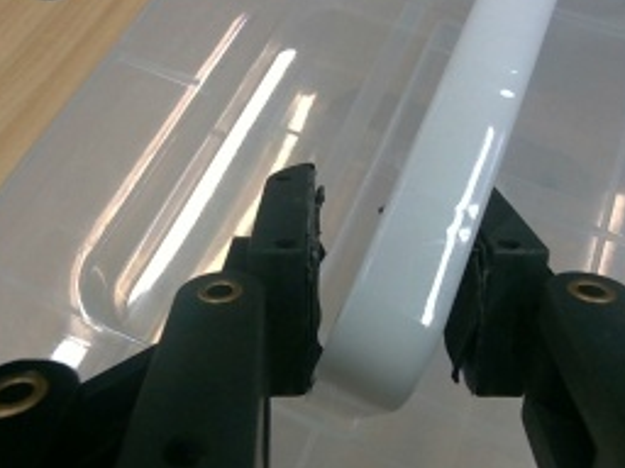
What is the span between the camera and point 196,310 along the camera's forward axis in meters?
0.07

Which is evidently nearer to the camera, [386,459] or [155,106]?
[386,459]

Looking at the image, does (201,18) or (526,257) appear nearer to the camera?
(526,257)

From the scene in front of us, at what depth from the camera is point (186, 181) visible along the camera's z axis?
33.4cm

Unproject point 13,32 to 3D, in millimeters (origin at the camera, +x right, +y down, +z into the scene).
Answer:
(-221, -149, 394)

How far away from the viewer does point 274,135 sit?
0.34 meters

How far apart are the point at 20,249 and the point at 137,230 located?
70mm

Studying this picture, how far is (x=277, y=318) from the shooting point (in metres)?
0.09

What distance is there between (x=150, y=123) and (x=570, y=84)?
11.16 inches

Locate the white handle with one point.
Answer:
(499, 71)

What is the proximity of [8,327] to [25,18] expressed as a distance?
0.24m

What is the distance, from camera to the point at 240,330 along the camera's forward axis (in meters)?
0.07

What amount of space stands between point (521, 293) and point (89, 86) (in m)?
0.36

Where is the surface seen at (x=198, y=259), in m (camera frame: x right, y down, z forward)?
(-0.065, 0.015, 0.311)

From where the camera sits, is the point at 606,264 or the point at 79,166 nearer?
the point at 606,264

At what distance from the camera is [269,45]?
0.38 metres

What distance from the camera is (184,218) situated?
323 millimetres

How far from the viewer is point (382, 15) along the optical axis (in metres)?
0.38
